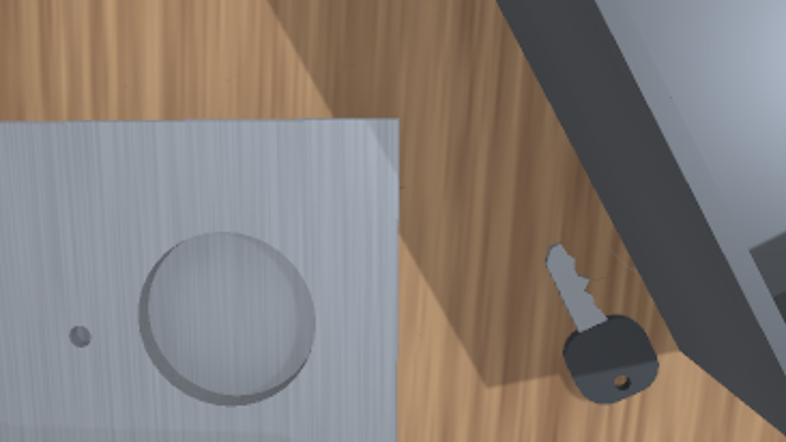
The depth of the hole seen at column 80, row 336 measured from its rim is 0.004 m.
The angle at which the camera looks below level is 83 deg.
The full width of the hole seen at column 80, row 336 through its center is 0.006 m.
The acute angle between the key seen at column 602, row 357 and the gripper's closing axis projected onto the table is 62 deg.
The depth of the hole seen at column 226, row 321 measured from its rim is 0.007 m.
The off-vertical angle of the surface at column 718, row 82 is 90 deg.
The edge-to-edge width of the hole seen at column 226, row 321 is 0.044 m.
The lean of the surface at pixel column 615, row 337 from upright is 90 deg.
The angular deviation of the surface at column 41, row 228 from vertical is 90 deg.
